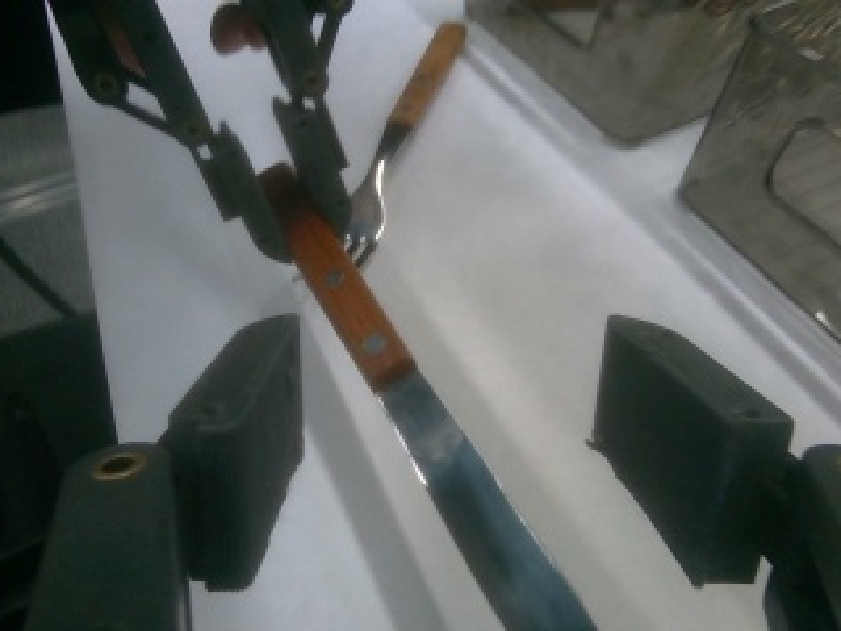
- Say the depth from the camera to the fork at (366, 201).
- 25.2 cm
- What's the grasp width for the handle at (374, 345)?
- 1.4 cm
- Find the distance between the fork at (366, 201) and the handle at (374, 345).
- 12.0 cm
